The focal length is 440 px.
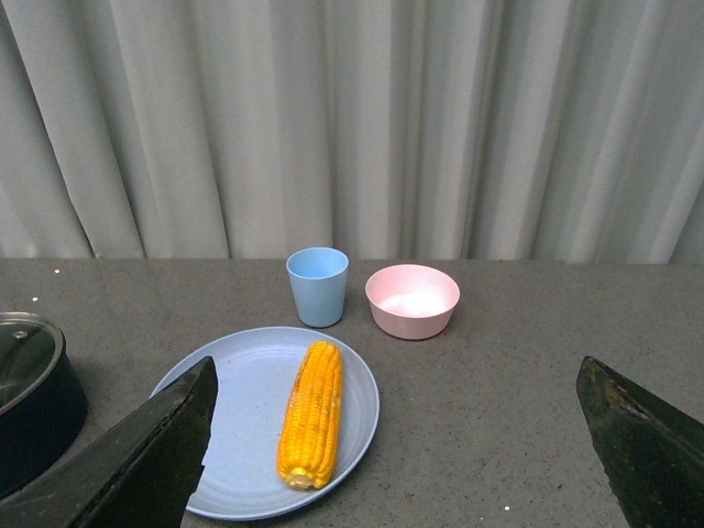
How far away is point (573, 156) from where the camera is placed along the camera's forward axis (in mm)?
662

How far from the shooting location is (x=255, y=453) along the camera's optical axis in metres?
0.399

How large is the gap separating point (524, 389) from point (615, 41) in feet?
1.536

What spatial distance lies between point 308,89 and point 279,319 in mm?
313

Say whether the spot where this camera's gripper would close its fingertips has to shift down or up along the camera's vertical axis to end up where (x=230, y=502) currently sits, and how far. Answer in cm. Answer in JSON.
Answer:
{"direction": "down", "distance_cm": 16.8}

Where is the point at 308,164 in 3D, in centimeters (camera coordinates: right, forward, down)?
(-6.5, 64.3, -15.4)

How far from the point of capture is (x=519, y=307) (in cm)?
60.1

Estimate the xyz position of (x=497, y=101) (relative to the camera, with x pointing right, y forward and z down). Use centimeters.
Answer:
(21.1, 63.3, -24.4)

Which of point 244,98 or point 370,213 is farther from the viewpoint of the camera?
point 370,213

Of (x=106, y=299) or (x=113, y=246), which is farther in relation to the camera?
(x=113, y=246)

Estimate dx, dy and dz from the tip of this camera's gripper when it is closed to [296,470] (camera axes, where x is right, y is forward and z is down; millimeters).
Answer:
(-53, 247, 138)

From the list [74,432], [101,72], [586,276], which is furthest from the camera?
[586,276]

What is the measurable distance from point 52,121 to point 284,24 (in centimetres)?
34.4

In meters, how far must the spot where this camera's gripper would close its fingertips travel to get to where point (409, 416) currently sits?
0.365

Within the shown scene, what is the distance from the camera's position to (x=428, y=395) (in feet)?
1.519

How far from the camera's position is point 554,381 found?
1.573ft

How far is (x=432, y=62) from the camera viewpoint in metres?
0.604

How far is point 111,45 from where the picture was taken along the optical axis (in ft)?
1.872

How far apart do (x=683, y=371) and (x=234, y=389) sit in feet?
1.647

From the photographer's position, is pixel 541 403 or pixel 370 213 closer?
pixel 541 403

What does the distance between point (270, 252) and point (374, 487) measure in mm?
442

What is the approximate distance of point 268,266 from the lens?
27.61 inches

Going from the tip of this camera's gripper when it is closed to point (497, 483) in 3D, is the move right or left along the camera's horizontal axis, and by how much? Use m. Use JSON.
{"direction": "right", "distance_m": 0.118}

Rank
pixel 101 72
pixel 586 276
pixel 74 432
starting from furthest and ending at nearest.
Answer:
pixel 586 276
pixel 101 72
pixel 74 432

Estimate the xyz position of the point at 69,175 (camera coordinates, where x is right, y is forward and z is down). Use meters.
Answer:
(-0.415, 0.637, -0.138)

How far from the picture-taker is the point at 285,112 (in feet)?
1.953

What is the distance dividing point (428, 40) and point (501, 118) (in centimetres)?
15.3
